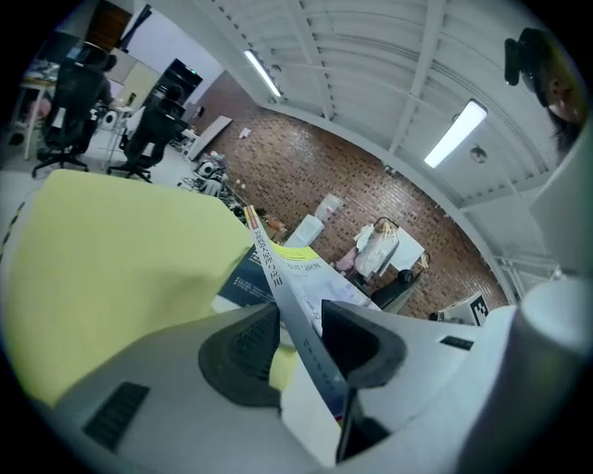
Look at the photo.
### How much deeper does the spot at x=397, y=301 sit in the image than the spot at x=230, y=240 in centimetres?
~139 centimetres.

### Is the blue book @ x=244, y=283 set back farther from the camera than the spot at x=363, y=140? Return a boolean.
False

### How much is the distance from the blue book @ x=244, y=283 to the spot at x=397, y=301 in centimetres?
~243 centimetres.

